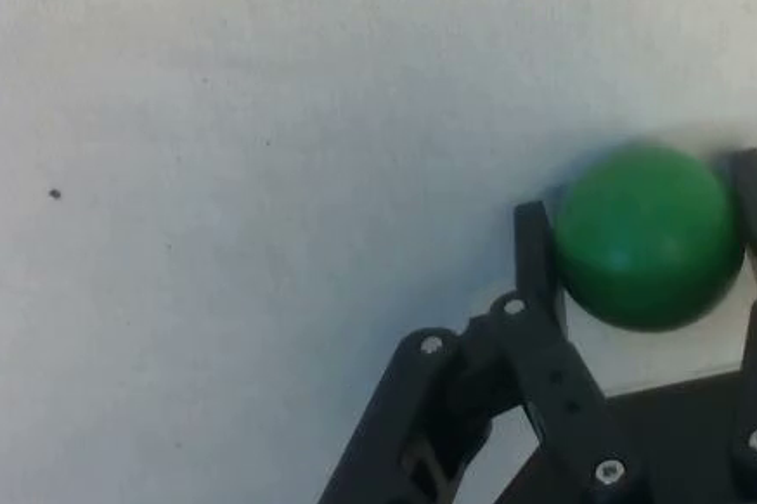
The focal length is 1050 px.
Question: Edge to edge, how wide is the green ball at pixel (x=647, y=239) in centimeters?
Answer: I'd say 4.0 cm.

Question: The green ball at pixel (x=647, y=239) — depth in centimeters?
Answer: It's 22.4 cm away.

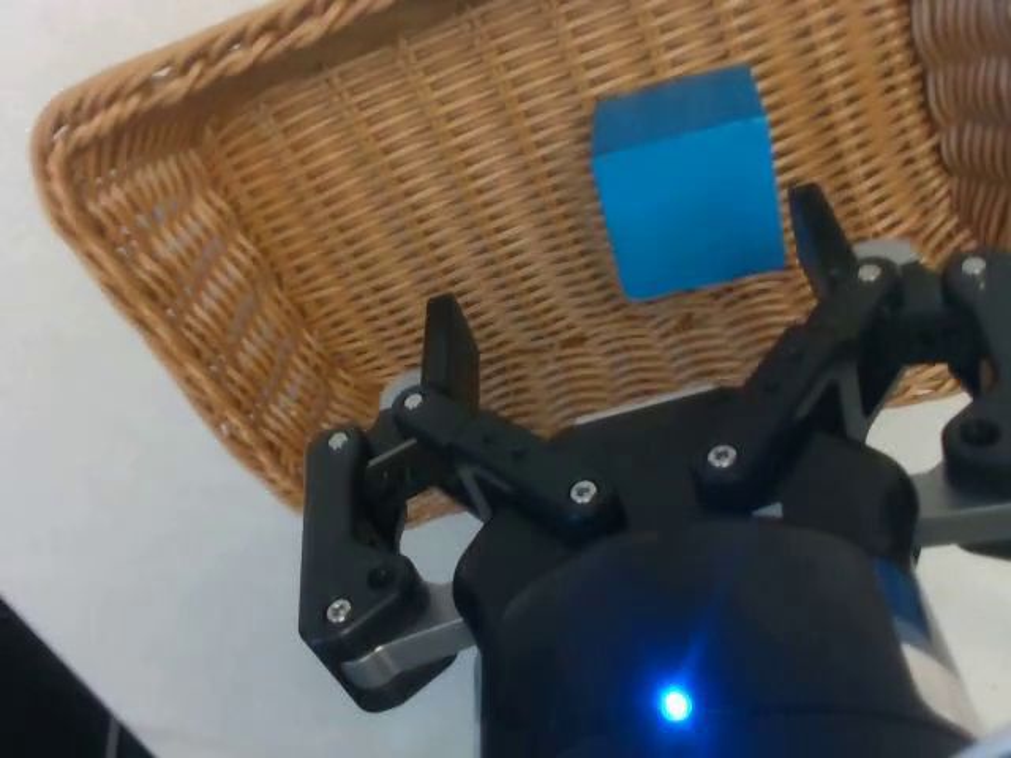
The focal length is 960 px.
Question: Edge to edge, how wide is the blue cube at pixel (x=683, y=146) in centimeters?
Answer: I'd say 4.9 cm.

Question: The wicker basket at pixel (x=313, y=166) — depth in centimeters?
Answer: It's 34.3 cm away.

